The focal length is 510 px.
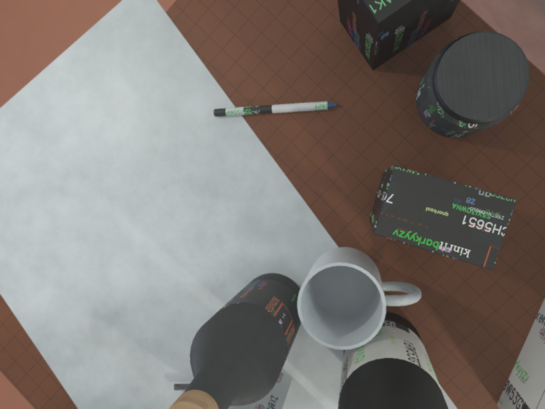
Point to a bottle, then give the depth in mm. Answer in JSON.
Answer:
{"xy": [243, 345], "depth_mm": 380}

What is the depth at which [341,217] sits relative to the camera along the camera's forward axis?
0.578 metres

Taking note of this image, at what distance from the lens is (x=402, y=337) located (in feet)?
1.595

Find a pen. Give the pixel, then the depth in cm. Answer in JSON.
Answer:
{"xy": [274, 108], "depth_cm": 57.6}

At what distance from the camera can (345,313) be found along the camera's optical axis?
578 mm

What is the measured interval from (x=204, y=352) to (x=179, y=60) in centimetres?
36.3

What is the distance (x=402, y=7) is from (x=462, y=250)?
0.635 feet

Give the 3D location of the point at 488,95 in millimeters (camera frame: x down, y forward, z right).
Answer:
(-93, 432, 183)

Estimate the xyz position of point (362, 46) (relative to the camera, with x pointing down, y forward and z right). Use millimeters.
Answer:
(-164, 527, 93)

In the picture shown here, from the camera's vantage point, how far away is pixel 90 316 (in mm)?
635

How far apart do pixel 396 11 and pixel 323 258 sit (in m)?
0.252

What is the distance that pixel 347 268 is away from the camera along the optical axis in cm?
57.5

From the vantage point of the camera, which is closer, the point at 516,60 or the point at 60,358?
the point at 516,60

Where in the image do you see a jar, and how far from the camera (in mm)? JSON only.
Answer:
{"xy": [473, 84], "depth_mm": 433}

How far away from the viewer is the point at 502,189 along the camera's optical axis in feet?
1.797

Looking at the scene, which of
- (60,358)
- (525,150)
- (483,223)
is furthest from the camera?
(60,358)

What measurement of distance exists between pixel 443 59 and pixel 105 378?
1.743 feet

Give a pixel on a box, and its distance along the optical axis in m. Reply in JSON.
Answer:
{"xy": [441, 216], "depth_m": 0.393}

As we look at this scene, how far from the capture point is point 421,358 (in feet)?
1.469

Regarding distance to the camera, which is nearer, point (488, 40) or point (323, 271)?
point (488, 40)

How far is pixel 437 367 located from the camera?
56.7 cm
